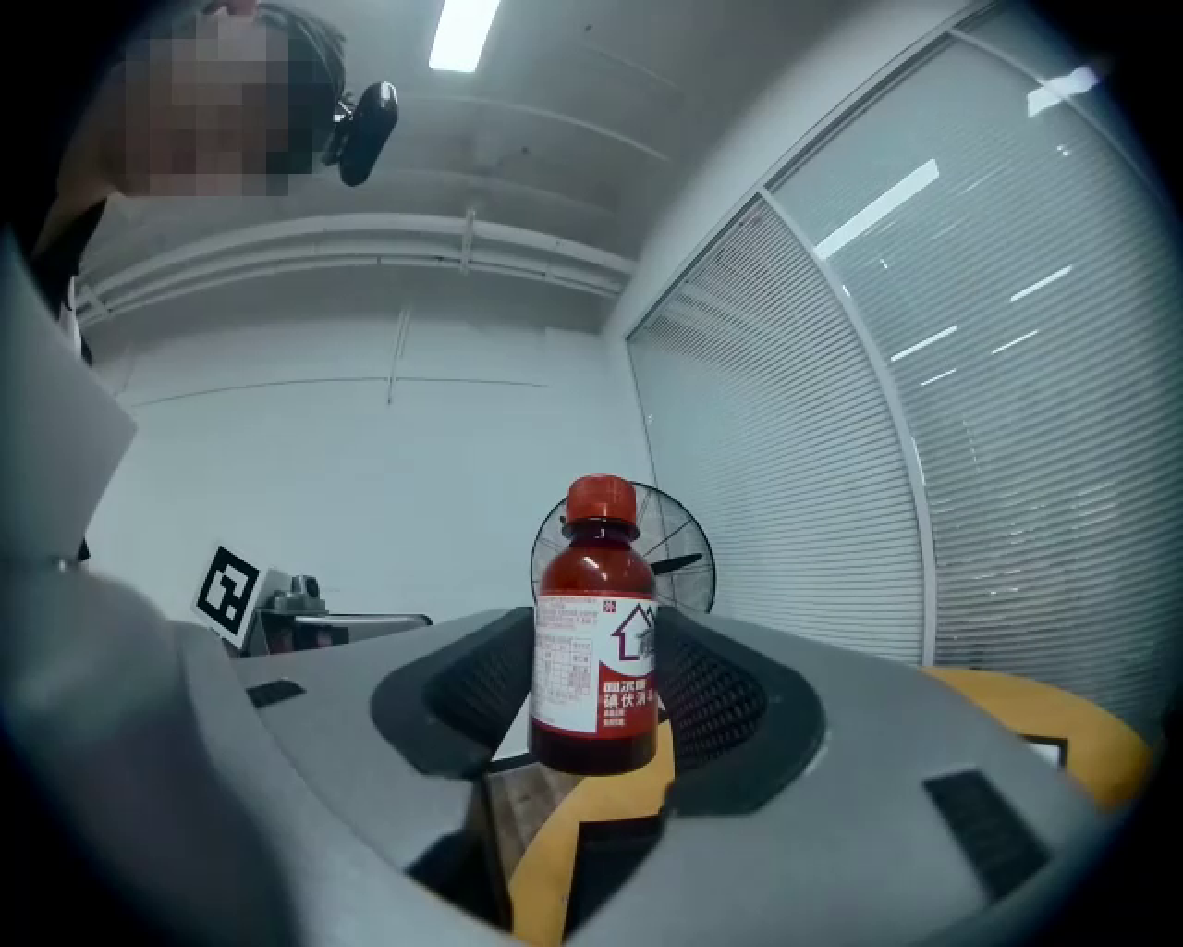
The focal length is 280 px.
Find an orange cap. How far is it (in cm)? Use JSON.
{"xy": [594, 498], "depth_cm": 11.6}
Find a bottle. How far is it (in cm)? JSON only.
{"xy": [594, 696], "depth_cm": 8.7}
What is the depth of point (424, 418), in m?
1.284
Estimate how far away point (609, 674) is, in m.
0.090
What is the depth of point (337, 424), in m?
1.098
